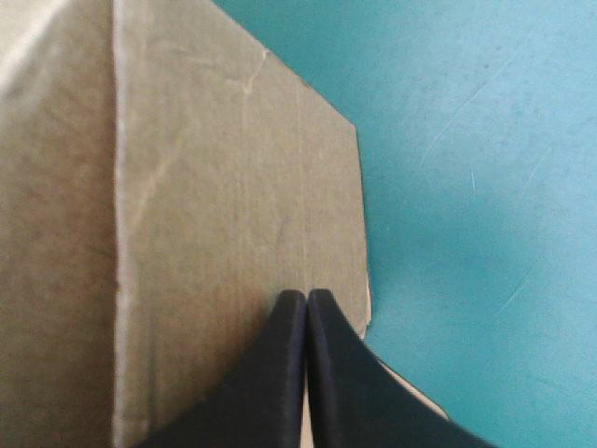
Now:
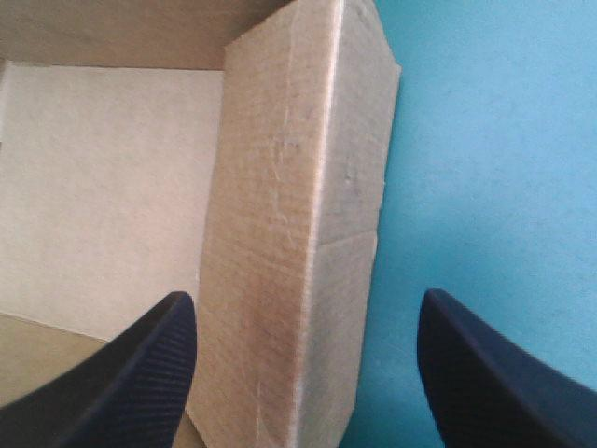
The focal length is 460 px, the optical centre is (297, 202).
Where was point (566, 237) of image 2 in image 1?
[594, 42]
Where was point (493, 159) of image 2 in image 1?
out of view
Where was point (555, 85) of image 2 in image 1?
out of view
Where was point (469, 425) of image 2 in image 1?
on the gripper
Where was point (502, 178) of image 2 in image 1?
out of view
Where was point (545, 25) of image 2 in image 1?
out of view
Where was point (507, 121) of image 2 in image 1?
out of view
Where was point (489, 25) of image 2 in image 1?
out of view
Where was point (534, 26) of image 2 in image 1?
out of view
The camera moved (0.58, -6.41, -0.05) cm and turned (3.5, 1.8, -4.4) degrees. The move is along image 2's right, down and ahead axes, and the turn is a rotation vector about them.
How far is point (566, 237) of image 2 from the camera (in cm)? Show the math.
Same point in image 1: (594, 42)
Lens distortion: small
Corrected for the turn = (594, 42) rotated by (-3.5, -1.8, 4.4) degrees = (579, 97)
Shift in y = 97 - 237 = -140 px
Pixels from centre = 97 - 202 = -105 px
Depth = (focal length × move down - pixels from centre × move ahead) / shift = (460 × (-6.41) - (-105) × (-0.05)) / (-140) = (-2948.6 - 5.25) / (-140) = -2953.85 / (-140) = 21.1 cm
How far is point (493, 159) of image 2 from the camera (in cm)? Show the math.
Same point in image 1: out of view, so can't triangulate
Depth ≈ 22.4 cm
